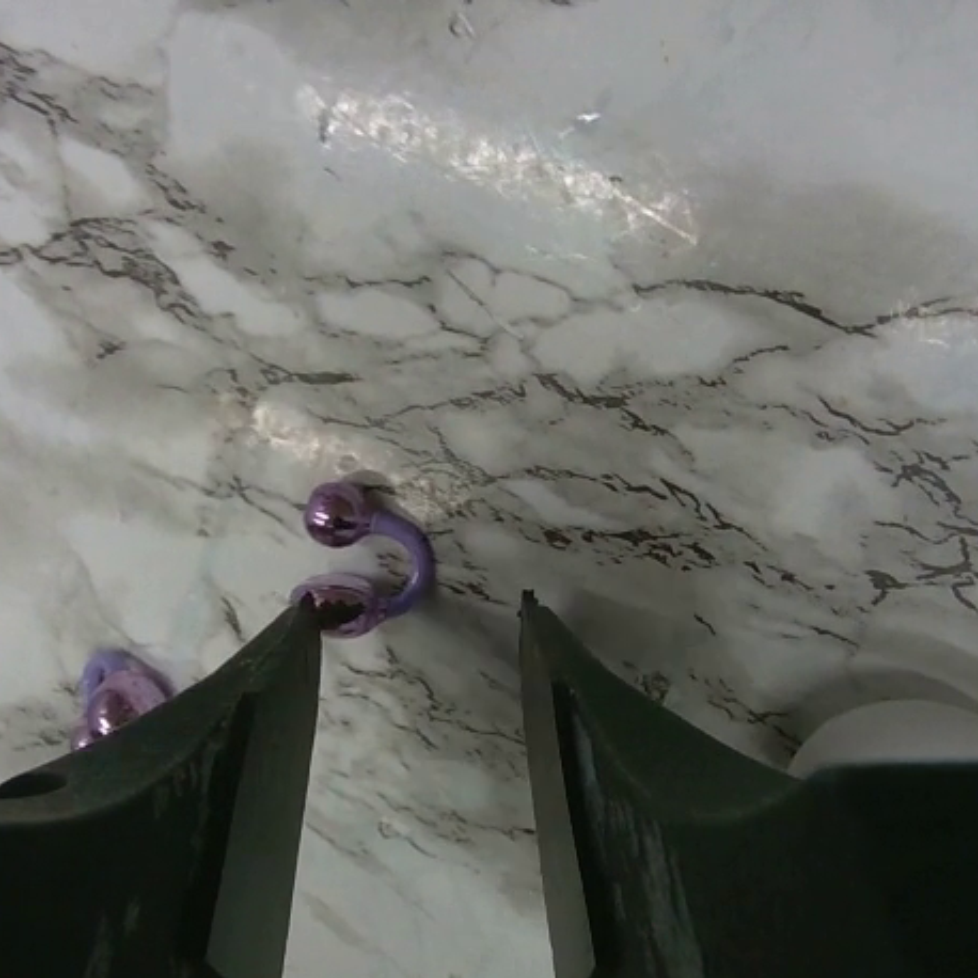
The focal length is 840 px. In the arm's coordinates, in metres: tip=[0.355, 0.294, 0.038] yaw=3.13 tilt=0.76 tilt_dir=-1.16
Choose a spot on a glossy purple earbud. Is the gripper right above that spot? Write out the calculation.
Glossy purple earbud: at (340, 513)
Where the gripper would land: (452, 601)
Offset right in the picture ≈ -0.018 m
Offset up in the picture ≈ 0.019 m
Picture right, in the arm's axes = (cos(yaw), sin(yaw)) = (cos(3.13), sin(3.13)) = (-1.000, 0.012)
Picture up, in the arm's axes = (-sin(yaw), cos(yaw)) = (-0.012, -1.000)
Move = offset right × picture right + offset up × picture up = -0.018 × (-1.000, 0.012) + 0.019 × (-0.012, -1.000) = (0.018, -0.019) m
Goal = tip + move = (0.355, 0.294) + (0.018, -0.019) = (0.373, 0.275) m
Length of the move = √(0.018² + (-0.019)²) = 0.026 m
Lined up (within 0.02 m)? 0.026 ≥ 0.02, so no
